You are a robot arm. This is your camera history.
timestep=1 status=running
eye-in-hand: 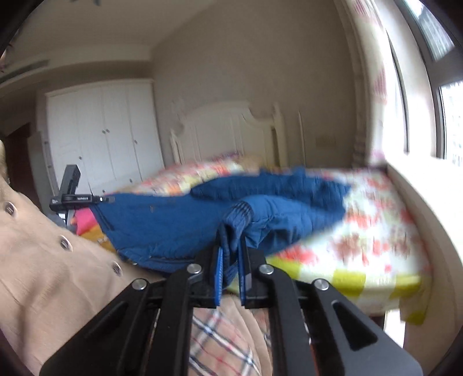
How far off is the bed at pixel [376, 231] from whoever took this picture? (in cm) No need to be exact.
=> 26 centimeters
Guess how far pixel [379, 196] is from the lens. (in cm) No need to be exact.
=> 38 centimeters
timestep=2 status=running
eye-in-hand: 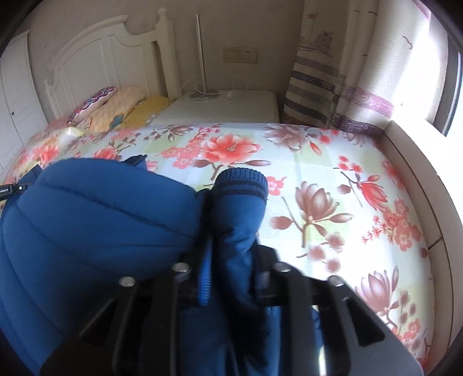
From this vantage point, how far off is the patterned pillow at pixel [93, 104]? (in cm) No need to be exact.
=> 66 centimeters
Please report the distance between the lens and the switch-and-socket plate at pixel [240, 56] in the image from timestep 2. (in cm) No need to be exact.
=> 70 centimeters
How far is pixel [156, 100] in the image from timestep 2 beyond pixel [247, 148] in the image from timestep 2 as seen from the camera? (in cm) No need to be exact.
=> 59 centimeters
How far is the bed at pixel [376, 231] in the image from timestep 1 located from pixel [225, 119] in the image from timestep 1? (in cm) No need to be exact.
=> 164 centimeters
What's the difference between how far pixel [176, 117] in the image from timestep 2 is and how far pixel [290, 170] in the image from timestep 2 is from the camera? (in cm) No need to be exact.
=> 45 centimeters
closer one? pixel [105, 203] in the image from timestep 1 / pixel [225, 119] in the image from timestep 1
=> pixel [105, 203] in the image from timestep 1
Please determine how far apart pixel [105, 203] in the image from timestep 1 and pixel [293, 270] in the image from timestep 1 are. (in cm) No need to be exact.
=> 42 centimeters
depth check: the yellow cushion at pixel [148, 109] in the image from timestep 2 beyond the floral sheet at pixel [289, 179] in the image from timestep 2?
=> yes
